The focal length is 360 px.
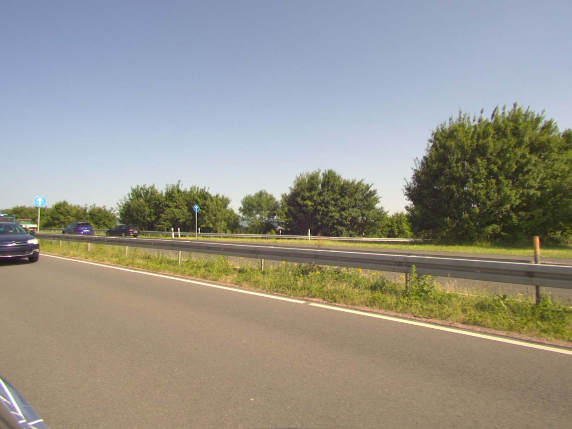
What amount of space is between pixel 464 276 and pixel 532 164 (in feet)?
82.3

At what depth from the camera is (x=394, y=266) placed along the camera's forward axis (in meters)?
6.60

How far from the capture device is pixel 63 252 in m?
17.2

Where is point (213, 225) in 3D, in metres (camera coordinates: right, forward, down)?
(-9.67, 48.10, 1.48)

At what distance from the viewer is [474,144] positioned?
24715mm

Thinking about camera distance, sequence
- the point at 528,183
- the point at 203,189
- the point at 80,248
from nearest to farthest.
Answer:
1. the point at 80,248
2. the point at 528,183
3. the point at 203,189

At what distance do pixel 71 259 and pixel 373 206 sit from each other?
36.6 m

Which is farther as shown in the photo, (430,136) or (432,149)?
(430,136)

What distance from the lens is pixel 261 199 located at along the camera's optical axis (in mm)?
47257

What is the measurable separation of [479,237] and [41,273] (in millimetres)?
24570

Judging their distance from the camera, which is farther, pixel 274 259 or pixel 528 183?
pixel 528 183

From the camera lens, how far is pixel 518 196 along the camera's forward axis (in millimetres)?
23627

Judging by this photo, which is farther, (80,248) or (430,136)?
(430,136)

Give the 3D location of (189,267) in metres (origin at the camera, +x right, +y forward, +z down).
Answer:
(-3.01, 11.18, 1.62)

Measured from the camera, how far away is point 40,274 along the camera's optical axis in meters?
10.2

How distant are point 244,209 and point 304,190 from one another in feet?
33.0

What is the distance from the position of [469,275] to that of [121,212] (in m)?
55.4

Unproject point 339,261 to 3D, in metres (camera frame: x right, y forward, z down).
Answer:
(1.12, 7.38, 0.95)

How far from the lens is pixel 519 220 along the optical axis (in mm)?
23750

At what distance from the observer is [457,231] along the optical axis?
87.7 feet

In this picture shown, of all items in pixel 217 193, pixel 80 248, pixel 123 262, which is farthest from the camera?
pixel 217 193

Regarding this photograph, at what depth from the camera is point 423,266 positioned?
6.31 metres

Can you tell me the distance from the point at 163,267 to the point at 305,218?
34.8 metres
